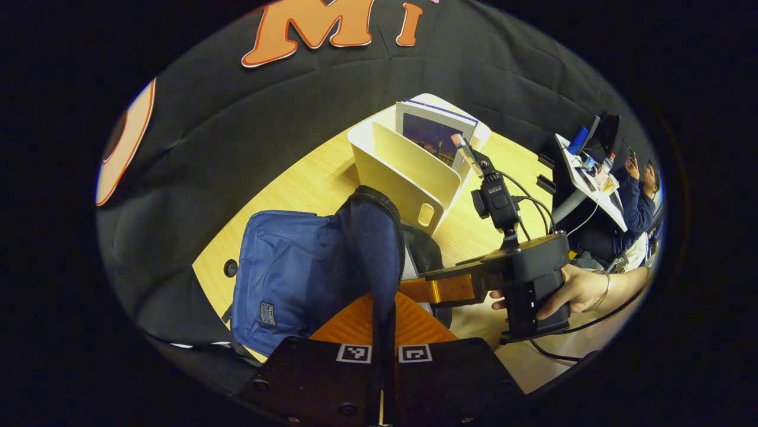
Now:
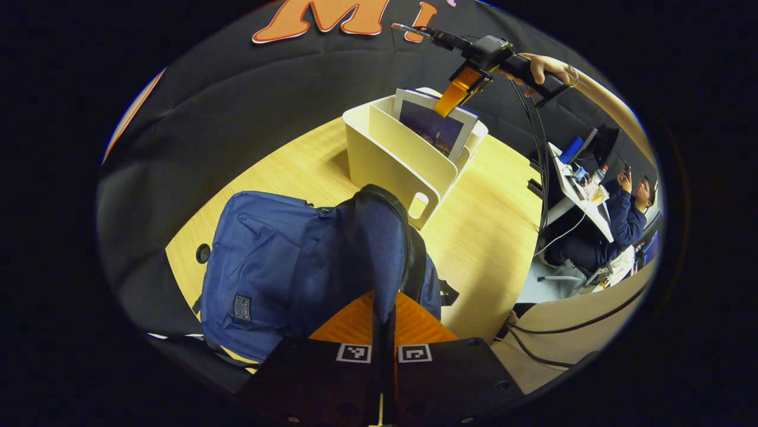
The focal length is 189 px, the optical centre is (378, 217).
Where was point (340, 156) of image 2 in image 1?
[350, 169]
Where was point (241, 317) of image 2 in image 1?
[267, 322]
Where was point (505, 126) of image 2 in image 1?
[511, 121]
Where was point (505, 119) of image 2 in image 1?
[510, 114]
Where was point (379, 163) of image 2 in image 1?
[387, 177]
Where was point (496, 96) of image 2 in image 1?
[498, 91]
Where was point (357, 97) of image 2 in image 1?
[361, 109]
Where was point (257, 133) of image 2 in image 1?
[269, 153]
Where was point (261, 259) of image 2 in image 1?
[284, 271]
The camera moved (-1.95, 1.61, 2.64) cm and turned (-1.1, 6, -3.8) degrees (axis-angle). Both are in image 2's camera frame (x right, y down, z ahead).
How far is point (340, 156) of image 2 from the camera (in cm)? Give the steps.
Match in image 1: (350, 169)
Lens distortion: too large to triangulate
Depth ≈ 47.9 cm
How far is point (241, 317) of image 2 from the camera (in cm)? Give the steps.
Match in image 1: (267, 322)
Lens distortion: too large to triangulate
Depth ≈ 19.5 cm
